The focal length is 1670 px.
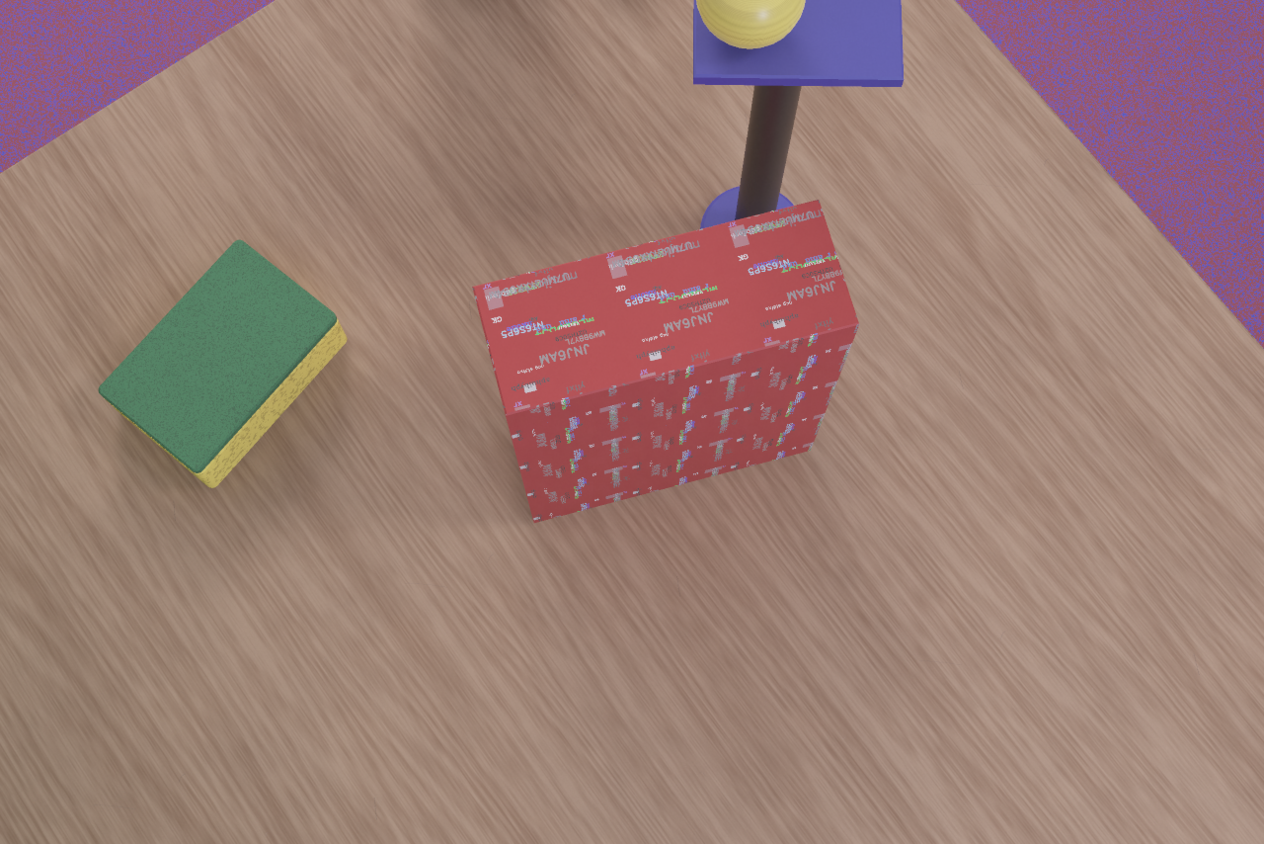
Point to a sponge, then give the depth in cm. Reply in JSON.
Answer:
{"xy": [224, 363], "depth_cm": 88.0}

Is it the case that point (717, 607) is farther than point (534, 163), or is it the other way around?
point (534, 163)

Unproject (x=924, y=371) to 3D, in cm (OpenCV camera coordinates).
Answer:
(16.1, -2.8, 91.9)

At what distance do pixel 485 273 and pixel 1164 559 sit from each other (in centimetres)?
40.0

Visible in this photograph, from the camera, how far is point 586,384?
700 mm

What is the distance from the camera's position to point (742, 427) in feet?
2.689

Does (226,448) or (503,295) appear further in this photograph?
(226,448)

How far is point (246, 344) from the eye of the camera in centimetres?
88.3

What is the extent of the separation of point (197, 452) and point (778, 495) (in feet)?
1.006

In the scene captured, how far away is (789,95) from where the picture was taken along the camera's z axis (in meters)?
0.755

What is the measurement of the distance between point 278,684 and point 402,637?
6.8 cm

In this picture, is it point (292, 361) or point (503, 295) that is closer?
point (503, 295)

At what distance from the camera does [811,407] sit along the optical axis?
0.819 m

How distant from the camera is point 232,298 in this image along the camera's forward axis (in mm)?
890

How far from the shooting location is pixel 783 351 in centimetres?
71.6

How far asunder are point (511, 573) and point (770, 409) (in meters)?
0.179

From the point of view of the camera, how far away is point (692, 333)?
0.707 meters

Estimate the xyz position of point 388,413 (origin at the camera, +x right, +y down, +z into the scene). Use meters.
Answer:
(-0.133, -0.005, 0.913)
